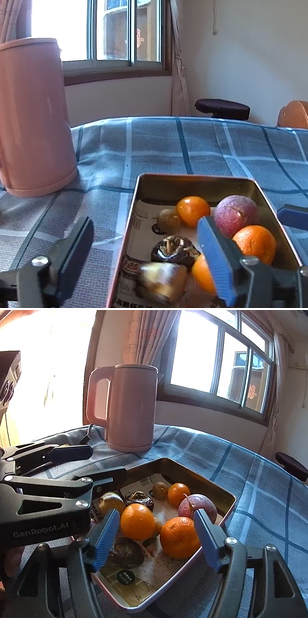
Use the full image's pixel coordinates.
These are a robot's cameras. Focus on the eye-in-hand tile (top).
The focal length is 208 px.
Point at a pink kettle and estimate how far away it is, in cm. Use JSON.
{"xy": [22, 118], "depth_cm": 24.3}
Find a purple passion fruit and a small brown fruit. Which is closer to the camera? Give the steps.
Purple passion fruit: at (235, 215), depth ≈ 18.4 cm
Small brown fruit: at (168, 221), depth ≈ 21.6 cm
Comparison: 18.4 < 21.6
Closer: purple passion fruit
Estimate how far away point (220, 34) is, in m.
2.03
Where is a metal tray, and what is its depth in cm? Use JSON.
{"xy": [195, 180], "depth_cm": 24.9}
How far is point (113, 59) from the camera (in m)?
1.50
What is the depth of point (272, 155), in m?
0.39
